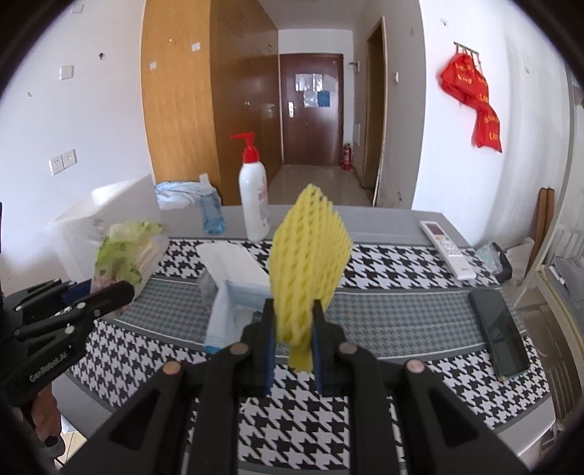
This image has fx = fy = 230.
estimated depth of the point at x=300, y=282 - 4.3 inches.
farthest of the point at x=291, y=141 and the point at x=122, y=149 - The point at x=291, y=141.
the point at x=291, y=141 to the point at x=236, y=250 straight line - 144.3 inches.
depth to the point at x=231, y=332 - 9.1 inches.
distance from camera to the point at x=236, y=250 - 13.3 inches.
